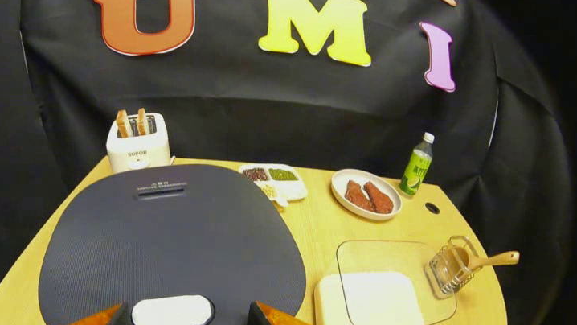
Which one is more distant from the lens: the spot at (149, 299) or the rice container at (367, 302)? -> the rice container at (367, 302)
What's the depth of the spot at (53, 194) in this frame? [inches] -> 21.6 in
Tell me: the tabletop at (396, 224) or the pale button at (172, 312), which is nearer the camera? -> the pale button
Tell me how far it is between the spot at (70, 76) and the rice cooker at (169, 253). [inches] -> 27.7 in
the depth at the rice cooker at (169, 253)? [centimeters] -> 15.5 cm
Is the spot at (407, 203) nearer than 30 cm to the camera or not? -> no
